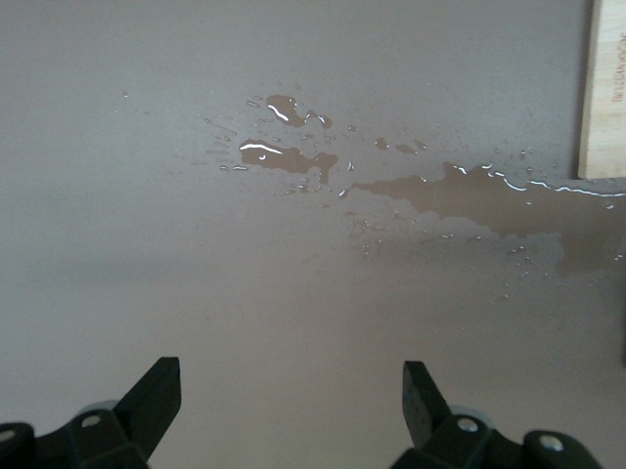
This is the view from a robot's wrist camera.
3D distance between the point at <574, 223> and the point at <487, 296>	14 centimetres
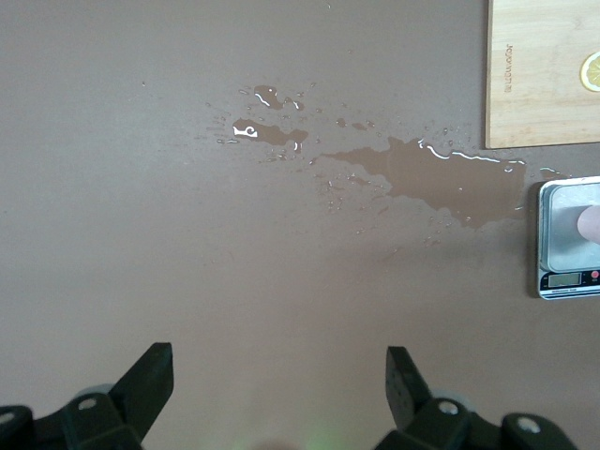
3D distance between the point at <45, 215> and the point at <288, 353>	49 centimetres
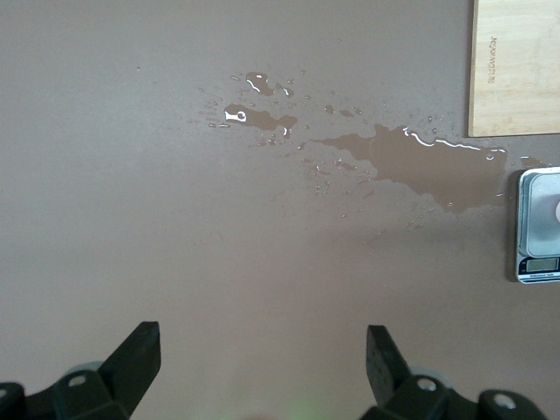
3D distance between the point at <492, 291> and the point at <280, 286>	39 centimetres
